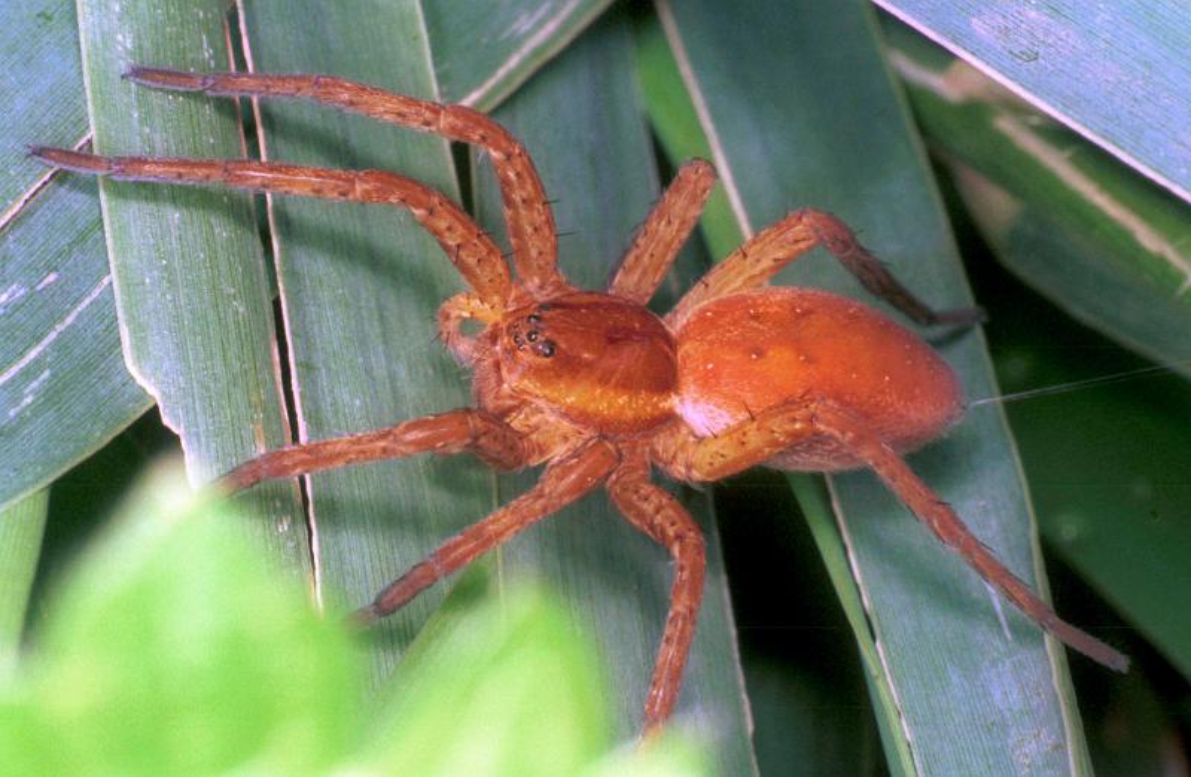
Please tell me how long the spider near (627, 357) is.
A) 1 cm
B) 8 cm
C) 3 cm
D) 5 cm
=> D
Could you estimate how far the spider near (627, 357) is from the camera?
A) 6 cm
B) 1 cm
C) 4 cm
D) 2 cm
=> A
